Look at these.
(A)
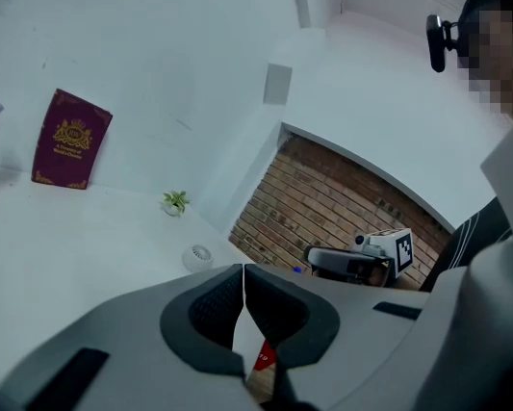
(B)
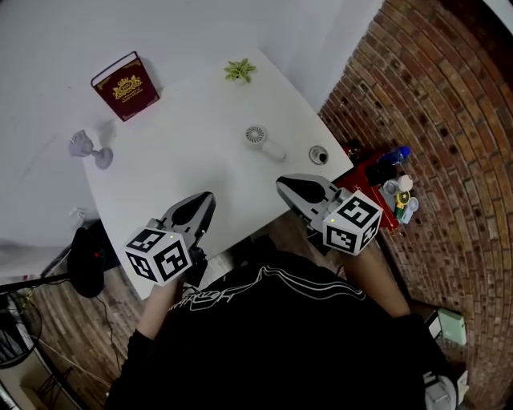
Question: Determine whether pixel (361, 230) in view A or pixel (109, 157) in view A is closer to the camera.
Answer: pixel (109, 157) in view A

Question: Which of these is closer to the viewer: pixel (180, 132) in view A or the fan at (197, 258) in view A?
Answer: the fan at (197, 258) in view A

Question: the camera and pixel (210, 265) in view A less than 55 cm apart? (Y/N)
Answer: Y

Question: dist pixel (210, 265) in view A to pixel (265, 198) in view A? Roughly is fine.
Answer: 66 cm

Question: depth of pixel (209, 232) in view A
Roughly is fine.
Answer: 54 cm

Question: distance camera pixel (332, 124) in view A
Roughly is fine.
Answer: 67 cm

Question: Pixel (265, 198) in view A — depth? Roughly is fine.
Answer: 94 cm

